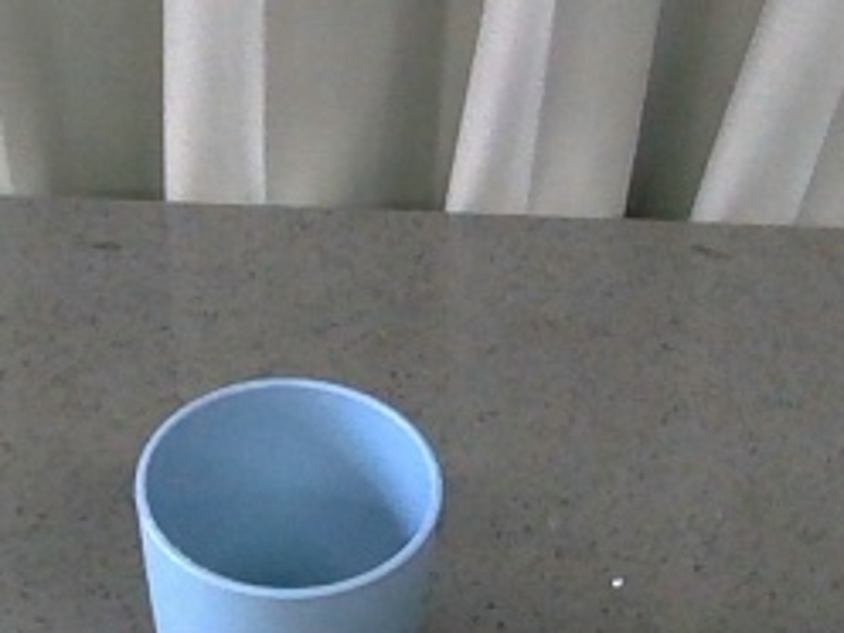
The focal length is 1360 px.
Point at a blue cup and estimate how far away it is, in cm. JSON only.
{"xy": [294, 495], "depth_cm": 39.2}
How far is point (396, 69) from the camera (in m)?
0.643
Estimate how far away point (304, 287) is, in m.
0.596
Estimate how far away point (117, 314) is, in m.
0.575
